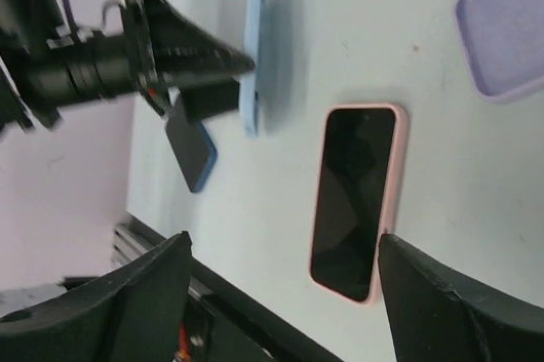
- How far does the TCP still need to travel forward to reach the level of the purple case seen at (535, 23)? Give it in cm.
- The purple case lies ahead of the gripper tips, along the gripper axis, by 13.0 centimetres.
- For this frame, decide whether the end effector is aligned with the pink-cased phone to within 5 centimetres. (Y/N)
- N.
- If we only count the gripper's forward direction, how far is the pink-cased phone from the fingertips? Give it in cm.
- The remaining forward travel before the fingers are even with the pink-cased phone is 12.9 centimetres.
- So is the purple case left of the fingers, or right of them?
- Relative to the end effector, the purple case falls on the right.
